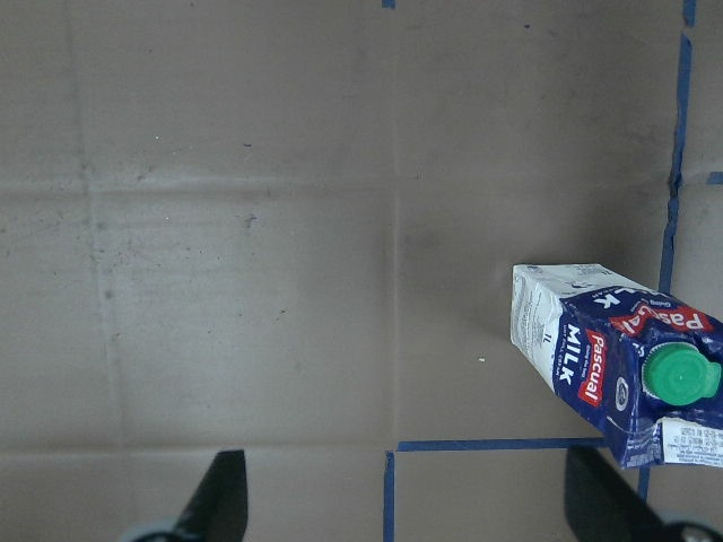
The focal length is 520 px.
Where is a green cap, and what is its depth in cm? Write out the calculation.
Position in the image: (679, 375)
Edges: (664, 401), (698, 350)
Apparent size = sqrt((698 - 664)**2 + (401 - 350)**2) = 61 px
True size ~ 3.1 cm
Distance = focal length * true size / apparent size = 520 * 3.1 / 61 = 26.4 cm
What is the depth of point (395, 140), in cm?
42.4
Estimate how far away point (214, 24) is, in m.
0.406
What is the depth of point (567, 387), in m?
0.334
